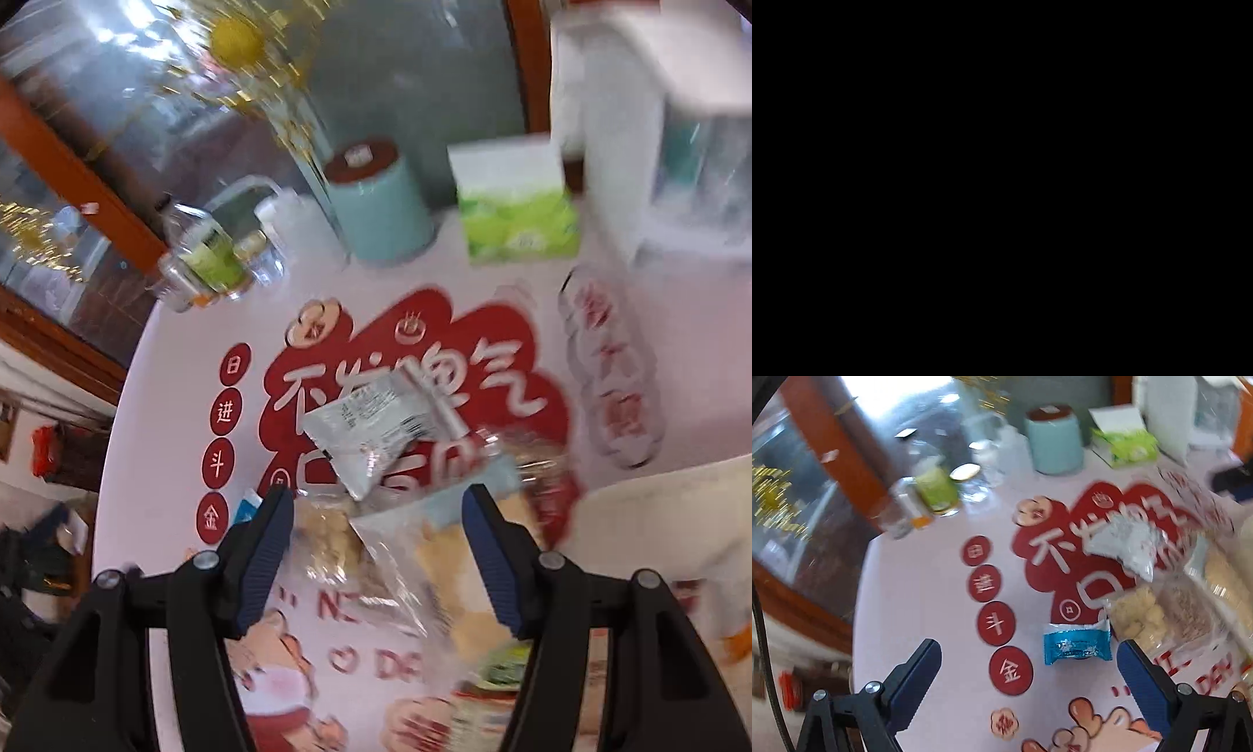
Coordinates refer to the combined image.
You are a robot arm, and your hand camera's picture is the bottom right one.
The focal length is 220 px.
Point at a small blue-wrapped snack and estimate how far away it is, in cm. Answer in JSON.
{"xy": [1075, 644], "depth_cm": 22.9}
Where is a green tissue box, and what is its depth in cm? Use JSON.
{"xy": [1128, 441], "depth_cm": 34.4}
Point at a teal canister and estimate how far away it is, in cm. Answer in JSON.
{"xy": [1056, 441], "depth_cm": 34.1}
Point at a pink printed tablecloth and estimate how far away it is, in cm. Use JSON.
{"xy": [943, 595], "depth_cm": 32.3}
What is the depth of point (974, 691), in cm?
24.2
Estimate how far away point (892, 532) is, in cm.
40.7
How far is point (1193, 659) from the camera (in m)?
0.199
